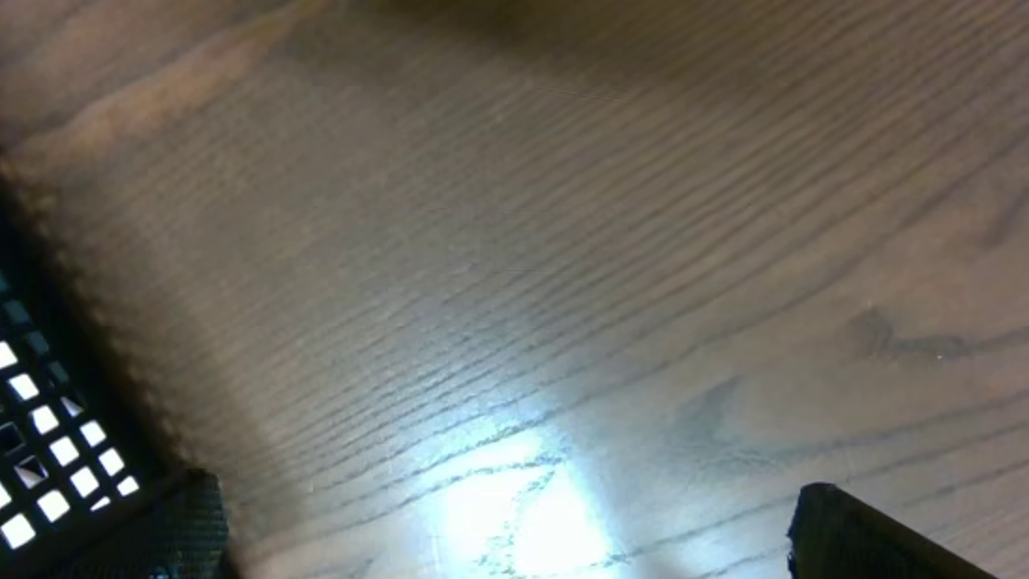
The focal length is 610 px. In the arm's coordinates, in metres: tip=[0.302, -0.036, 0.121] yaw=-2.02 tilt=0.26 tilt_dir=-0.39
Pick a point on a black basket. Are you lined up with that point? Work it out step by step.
Black basket: at (23, 516)
Going straight down, the gripper lands at: (509, 333)
Offset right in the image ≈ -0.137 m
Offset up in the image ≈ -0.040 m
Image right, in the arm's axes = (cos(yaw), sin(yaw)) = (cos(-2.02), sin(-2.02)) = (-0.434, -0.901)
Image up, in the arm's axes = (-sin(yaw), cos(yaw)) = (0.901, -0.434)
Move = offset right × image right + offset up × image up = -0.137 × (-0.434, -0.901) + (-0.040) × (0.901, -0.434) = (0.023, 0.141) m
Target = tip + move = (0.302, -0.036) + (0.023, 0.141) = (0.325, 0.105) m
Length of the move = √(0.023² + 0.141²) = 0.143 m
Lined up (within 0.02 m)? 0.143 ≥ 0.02, so no
